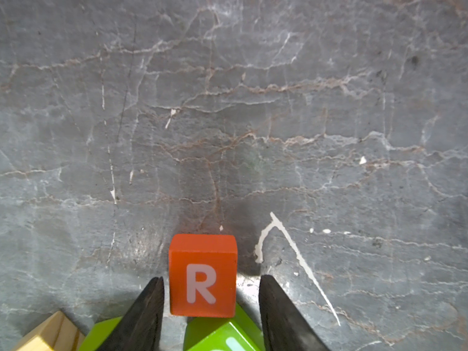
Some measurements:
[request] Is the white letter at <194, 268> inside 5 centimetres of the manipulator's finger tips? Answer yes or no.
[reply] Yes.
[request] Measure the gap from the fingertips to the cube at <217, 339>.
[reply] Right now, the cube at <217, 339> is 1.9 centimetres from the gripper tips.
